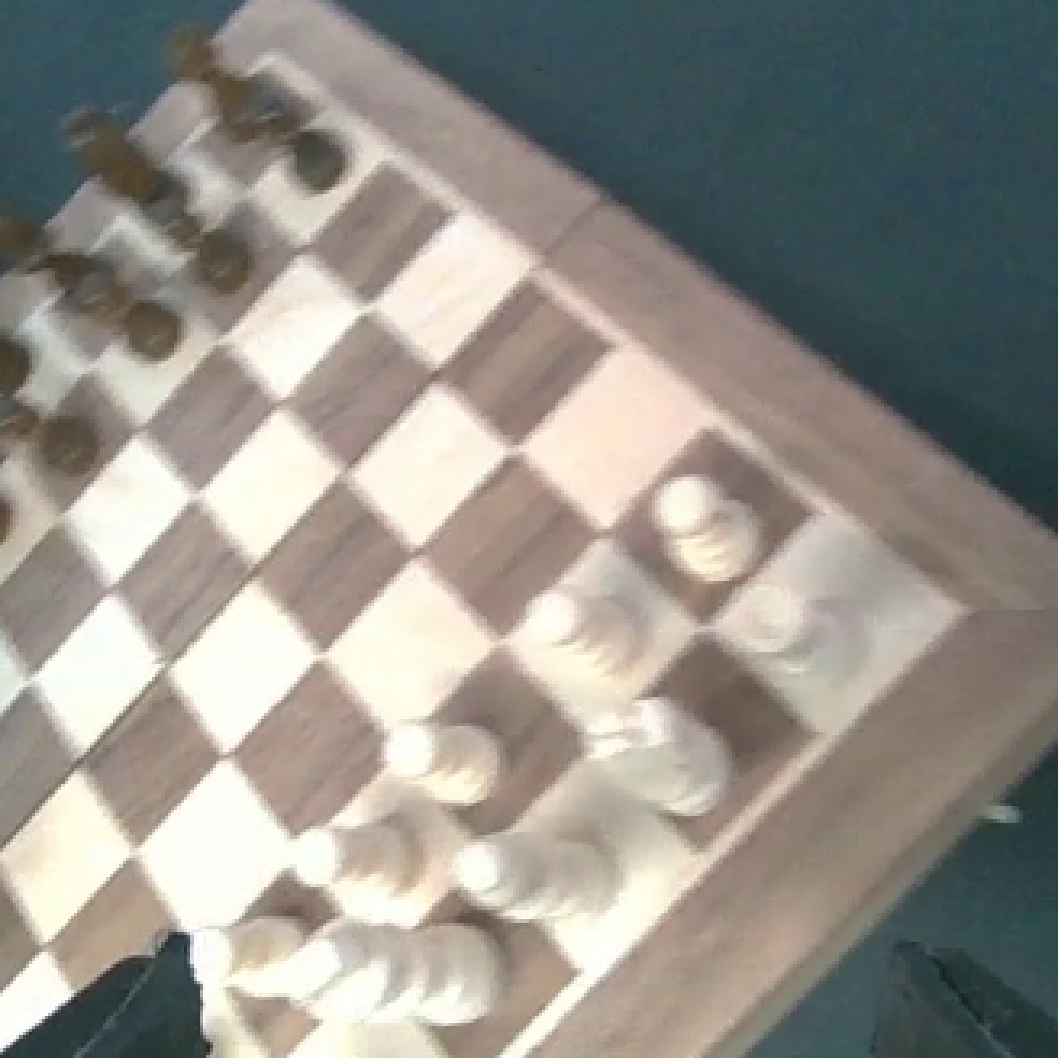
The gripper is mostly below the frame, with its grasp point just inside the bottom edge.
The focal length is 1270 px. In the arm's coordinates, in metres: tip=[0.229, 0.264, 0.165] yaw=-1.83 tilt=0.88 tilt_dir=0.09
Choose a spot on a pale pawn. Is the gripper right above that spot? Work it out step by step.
Pale pawn: pixel (520, 875)
Going straight down, the gripper lands at: (866, 1040)
Gap right in the image ≈ -0.043 m
Gap up in the image ≈ 0.026 m
Image right, in the arm's axes = (cos(yaw), sin(yaw)) = (cos(-1.83), sin(-1.83)) = (-0.256, -0.967)
Image up, in the arm's axes = (-sin(yaw), cos(yaw)) = (0.967, -0.256)
Move = gap right × image right + gap up × image up = -0.043 × (-0.256, -0.967) + 0.026 × (0.967, -0.256) = (0.036, 0.035) m
Target = tip + move = (0.229, 0.264) + (0.036, 0.035) = (0.265, 0.299) m
Distance to move = √(0.036² + 0.035²) = 0.050 m
Lined up (within 0.02 m)? 0.050 ≥ 0.02, so no
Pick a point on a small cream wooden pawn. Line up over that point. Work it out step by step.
Small cream wooden pawn: pixel (446, 762)
Going straight down, the gripper lands at: (866, 1040)
Gap right in the image ≈ -0.065 m
Gap up in the image ≈ 0.049 m
Image right, in the arm's axes = (cos(yaw), sin(yaw)) = (cos(-1.83), sin(-1.83)) = (-0.256, -0.967)
Image up, in the arm's axes = (-sin(yaw), cos(yaw)) = (0.967, -0.256)
Move = gap right × image right + gap up × image up = -0.065 × (-0.256, -0.967) + 0.049 × (0.967, -0.256) = (0.064, 0.050) m
Target = tip + move = (0.229, 0.264) + (0.064, 0.050) = (0.293, 0.314) m
Distance to move = √(0.064² + 0.050²) = 0.081 m
Lined up already (within 0.02 m)? 0.081 ≥ 0.02, so no
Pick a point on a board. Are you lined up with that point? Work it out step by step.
Board: pixel (420, 430)
Going straight down, the gripper lands at: (866, 1040)
Gap right in the image ≈ -0.081 m
Gap up in the image ≈ 0.129 m
Image right, in the arm's axes = (cos(yaw), sin(yaw)) = (cos(-1.83), sin(-1.83)) = (-0.256, -0.967)
Image up, in the arm's axes = (-sin(yaw), cos(yaw)) = (0.967, -0.256)
Move = gap right × image right + gap up × image up = -0.081 × (-0.256, -0.967) + 0.129 × (0.967, -0.256) = (0.145, 0.045) m
Target = tip + move = (0.229, 0.264) + (0.145, 0.045) = (0.374, 0.309) m
Distance to move = √(0.145² + 0.045²) = 0.152 m
Lined up (within 0.02 m)? 0.152 ≥ 0.02, so no
